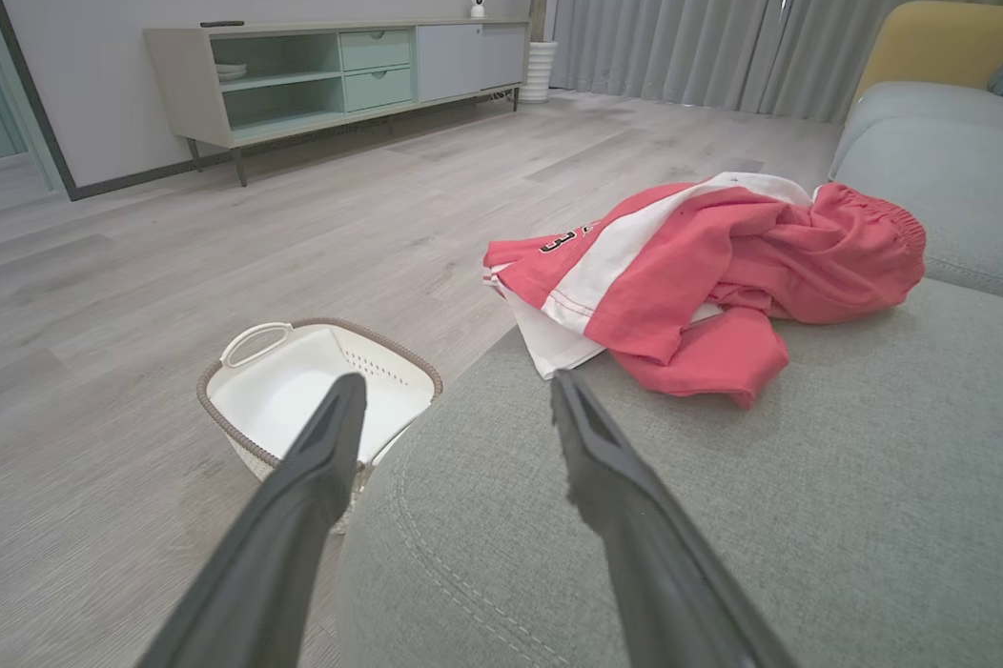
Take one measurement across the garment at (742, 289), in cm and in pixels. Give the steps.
Real span ≈ 28.1 cm
Edge pixels: (485, 257), (887, 307)
Apparent span = √((887 - 485)² + (307 - 257)²) = 405 px
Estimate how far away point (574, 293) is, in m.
0.302
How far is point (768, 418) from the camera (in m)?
0.251
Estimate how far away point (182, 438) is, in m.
0.741
